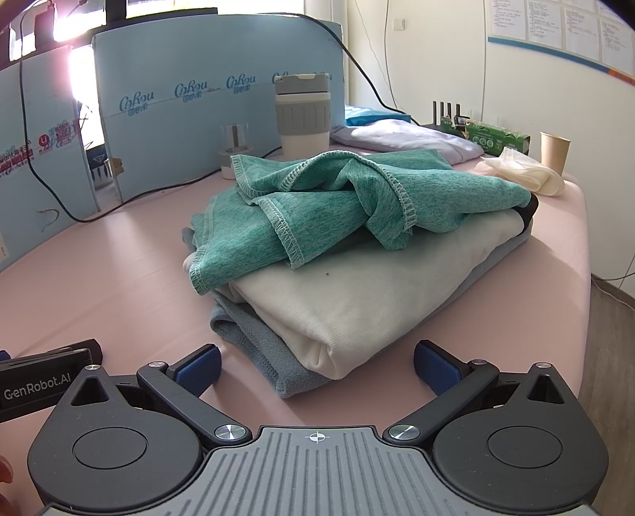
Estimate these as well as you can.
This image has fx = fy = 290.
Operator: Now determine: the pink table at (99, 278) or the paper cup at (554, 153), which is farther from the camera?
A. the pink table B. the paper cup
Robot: B
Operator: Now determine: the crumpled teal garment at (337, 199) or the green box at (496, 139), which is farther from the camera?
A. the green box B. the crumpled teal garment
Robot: A
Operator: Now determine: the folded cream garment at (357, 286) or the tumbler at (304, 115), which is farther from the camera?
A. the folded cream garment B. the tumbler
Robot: B
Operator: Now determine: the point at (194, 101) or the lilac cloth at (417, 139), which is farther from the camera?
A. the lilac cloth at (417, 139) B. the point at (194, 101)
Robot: A
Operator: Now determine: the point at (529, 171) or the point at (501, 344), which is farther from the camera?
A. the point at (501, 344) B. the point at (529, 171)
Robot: B
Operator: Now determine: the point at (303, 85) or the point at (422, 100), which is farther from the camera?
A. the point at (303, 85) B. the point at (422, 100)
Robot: B
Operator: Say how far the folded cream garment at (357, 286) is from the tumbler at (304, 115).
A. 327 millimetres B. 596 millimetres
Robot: A
